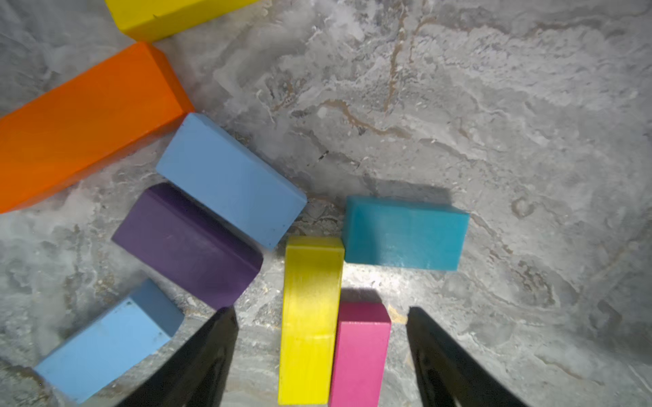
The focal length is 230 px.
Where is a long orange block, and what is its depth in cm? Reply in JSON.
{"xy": [125, 102], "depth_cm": 8.9}
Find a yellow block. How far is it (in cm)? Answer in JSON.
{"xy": [313, 255], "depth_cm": 10.7}
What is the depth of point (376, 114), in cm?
11.3
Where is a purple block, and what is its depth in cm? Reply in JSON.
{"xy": [168, 232], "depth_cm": 10.0}
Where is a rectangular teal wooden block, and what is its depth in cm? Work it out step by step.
Pixel: (397, 233)
Opposite edges: (401, 266), (408, 202)
Size in the image = sqrt((408 - 401)**2 + (266 - 202)**2) = 64 px
True size ~ 3.1 cm
Depth = focal length * true size / size in the image = 230 * 3.1 / 64 = 11.1 cm
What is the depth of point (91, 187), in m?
0.108
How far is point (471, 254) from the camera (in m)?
0.134
